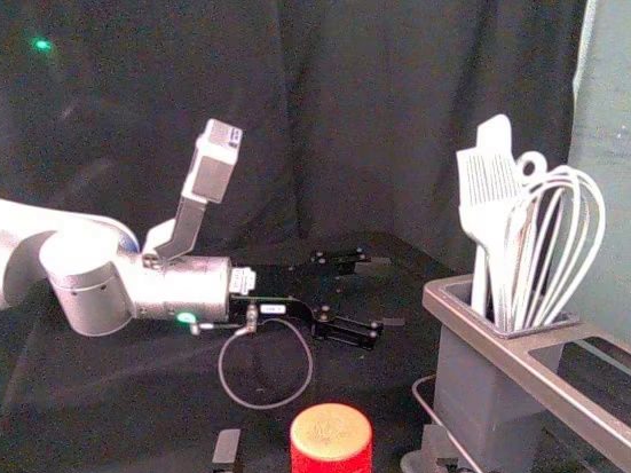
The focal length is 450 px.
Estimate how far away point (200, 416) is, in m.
0.417
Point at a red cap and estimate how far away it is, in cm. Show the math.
Position in the image: (331, 434)
Endpoints: (291, 455), (371, 455)
Span in the image = 371 - 291 = 80 px
Actual span ≈ 2.8 cm
Depth = focal length · actual span / span in the image = 450 · 2.8 / 80 = 15.8 cm
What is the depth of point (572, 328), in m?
0.237
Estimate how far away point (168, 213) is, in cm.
77.4
